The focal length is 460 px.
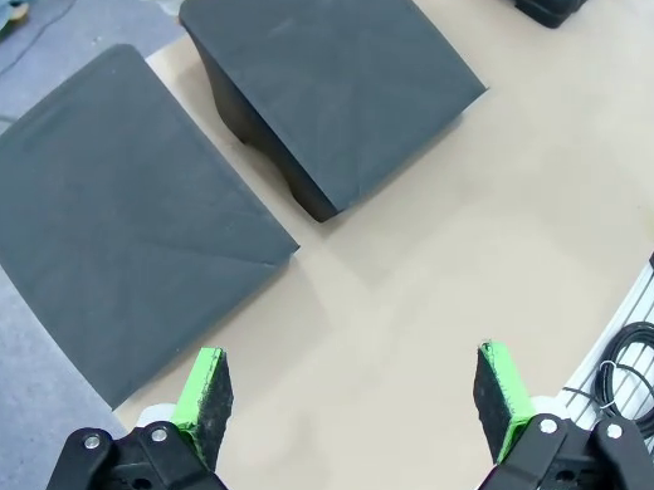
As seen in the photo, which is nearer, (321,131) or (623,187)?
(321,131)

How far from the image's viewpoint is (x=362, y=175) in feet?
1.318

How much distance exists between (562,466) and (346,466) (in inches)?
13.57

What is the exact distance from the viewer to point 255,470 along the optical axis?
385mm

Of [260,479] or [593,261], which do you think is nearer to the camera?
[260,479]

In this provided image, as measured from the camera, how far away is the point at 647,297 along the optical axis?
0.606 m

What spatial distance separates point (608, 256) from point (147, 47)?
1695 mm

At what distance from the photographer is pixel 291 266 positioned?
1.440 ft

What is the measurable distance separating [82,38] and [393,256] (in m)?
1.785

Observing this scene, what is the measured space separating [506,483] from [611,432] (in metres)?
0.031

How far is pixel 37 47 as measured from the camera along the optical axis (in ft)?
5.088

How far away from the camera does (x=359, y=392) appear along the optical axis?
0.411 m

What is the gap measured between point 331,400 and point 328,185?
0.197 metres

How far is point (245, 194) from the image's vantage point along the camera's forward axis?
0.374 meters

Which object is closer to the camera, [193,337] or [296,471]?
[193,337]

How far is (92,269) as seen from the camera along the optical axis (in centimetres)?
33.9

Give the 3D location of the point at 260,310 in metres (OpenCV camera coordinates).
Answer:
(-0.063, 0.063, 0.426)

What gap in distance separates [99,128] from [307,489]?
0.372 m

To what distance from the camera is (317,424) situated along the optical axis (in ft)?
1.314

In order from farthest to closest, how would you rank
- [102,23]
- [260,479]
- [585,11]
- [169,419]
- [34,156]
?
1. [102,23]
2. [585,11]
3. [260,479]
4. [34,156]
5. [169,419]

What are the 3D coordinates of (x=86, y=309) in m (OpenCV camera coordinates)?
(-0.197, 0.054, 0.335)

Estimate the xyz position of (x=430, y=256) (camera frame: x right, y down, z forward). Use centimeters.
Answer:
(10.4, 1.2, 45.0)

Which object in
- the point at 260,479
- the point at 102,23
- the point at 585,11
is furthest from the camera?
the point at 102,23
